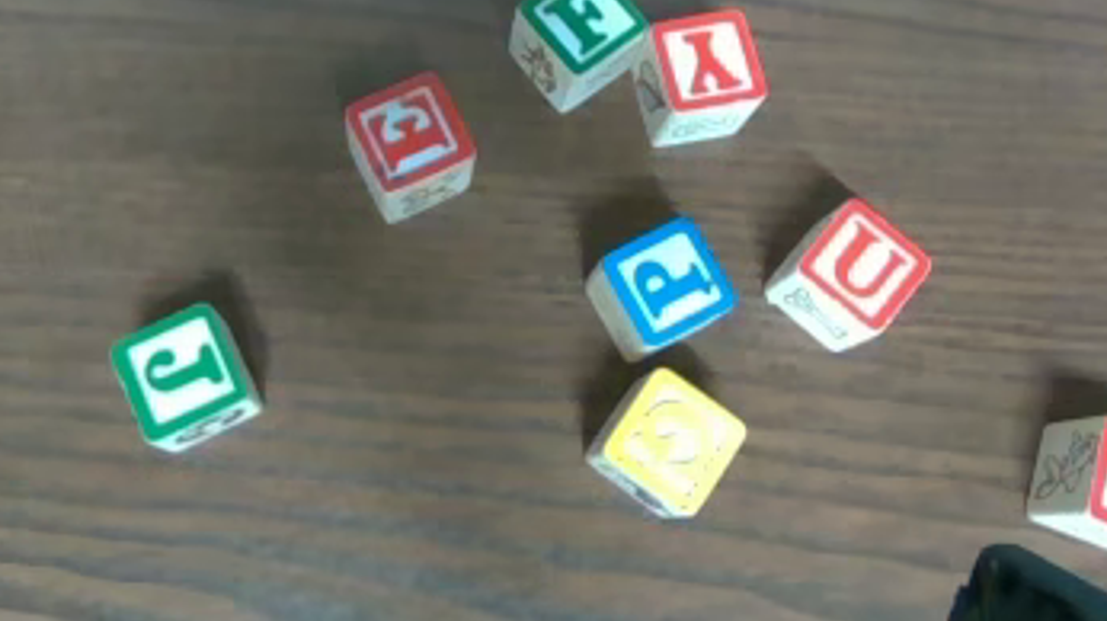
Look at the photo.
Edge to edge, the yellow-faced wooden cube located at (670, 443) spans 3.2cm.
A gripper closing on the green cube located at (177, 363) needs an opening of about 3.1cm.
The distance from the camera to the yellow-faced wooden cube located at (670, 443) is 28.3cm.
